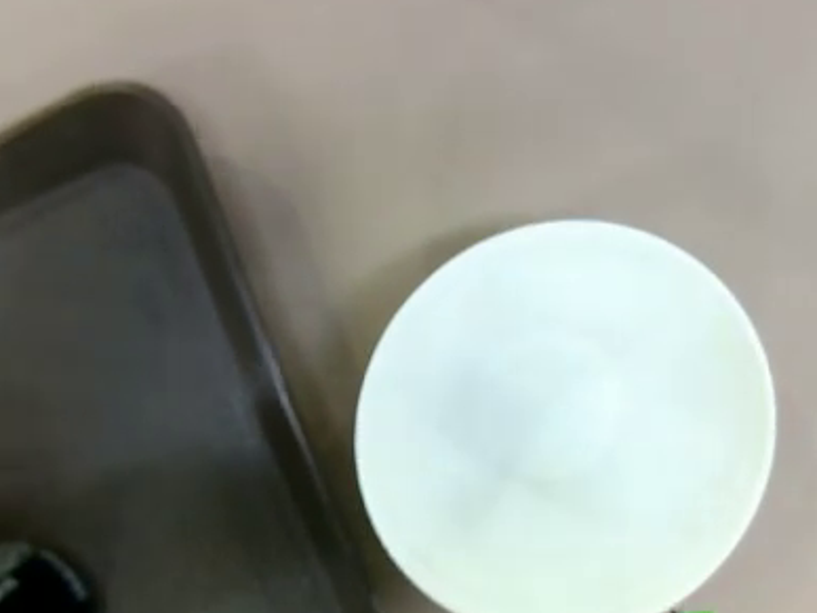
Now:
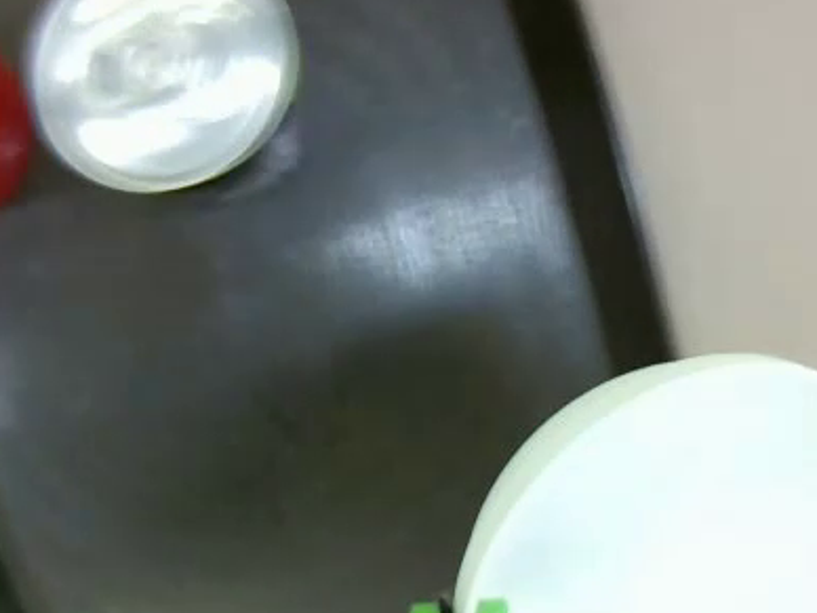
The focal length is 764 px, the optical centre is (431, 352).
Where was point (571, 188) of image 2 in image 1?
out of view
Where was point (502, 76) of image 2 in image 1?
[278, 537]
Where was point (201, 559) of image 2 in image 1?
out of view
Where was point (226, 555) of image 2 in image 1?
out of view
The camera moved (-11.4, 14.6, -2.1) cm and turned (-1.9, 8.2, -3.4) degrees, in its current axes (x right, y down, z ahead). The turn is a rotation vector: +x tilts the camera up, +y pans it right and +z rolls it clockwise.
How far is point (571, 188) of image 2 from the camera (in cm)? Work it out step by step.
In image 1: out of view, so can't triangulate
Estimated depth ≈ 26.6 cm
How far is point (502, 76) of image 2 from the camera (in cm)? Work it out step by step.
In image 1: (278, 537)
Lens distortion: too large to triangulate
Estimated depth ≈ 25.8 cm
